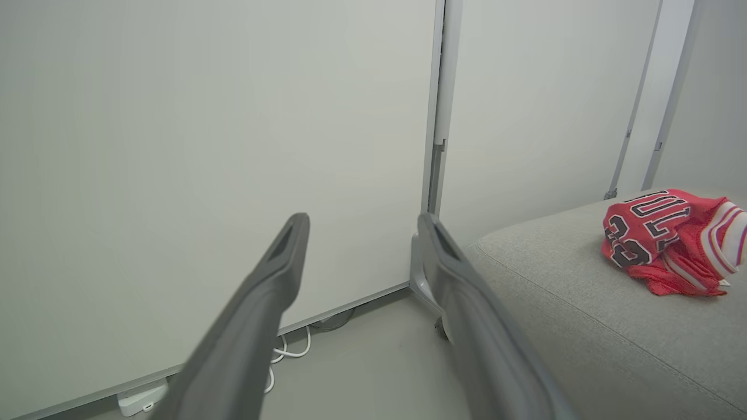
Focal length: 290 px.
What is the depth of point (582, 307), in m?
0.39
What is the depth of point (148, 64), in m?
0.43
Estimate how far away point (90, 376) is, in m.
0.52
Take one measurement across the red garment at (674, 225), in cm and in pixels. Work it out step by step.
Physical size ~ 14.5 cm
Opposite edges: (674, 189), (674, 292)
Size in the image = 292 - 189 = 103 px
